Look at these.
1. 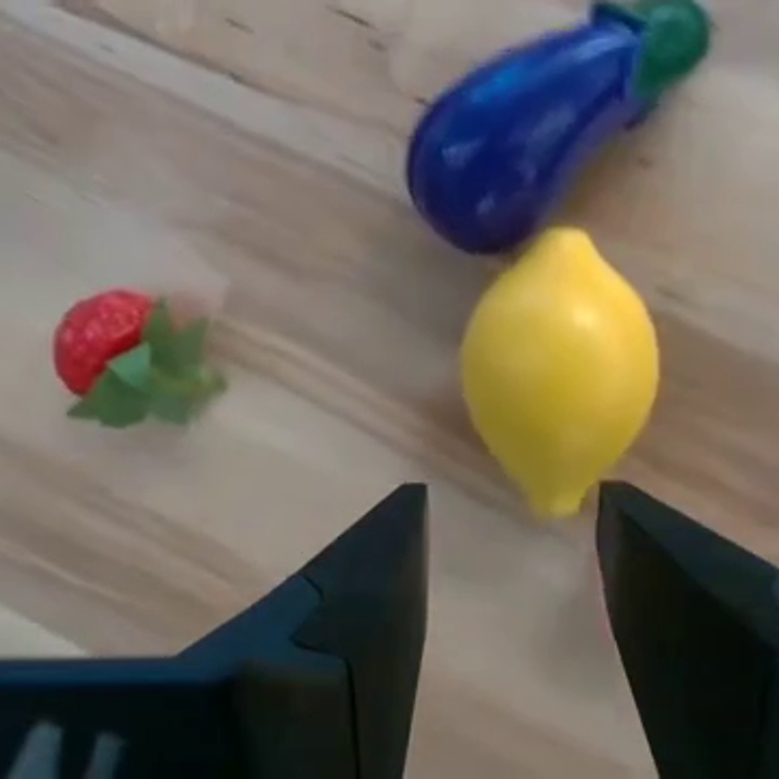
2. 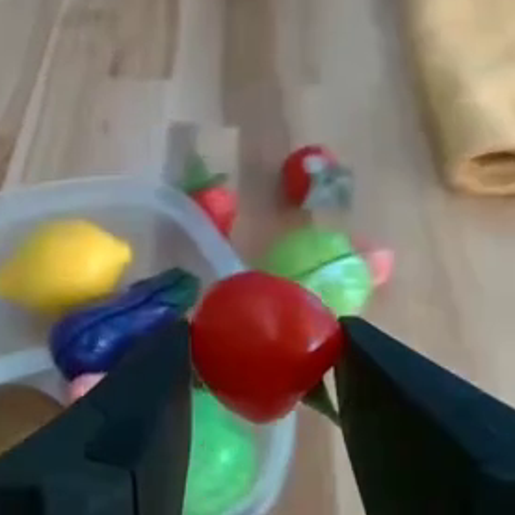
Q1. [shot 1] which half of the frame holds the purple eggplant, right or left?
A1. right

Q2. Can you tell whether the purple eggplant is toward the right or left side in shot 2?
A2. left

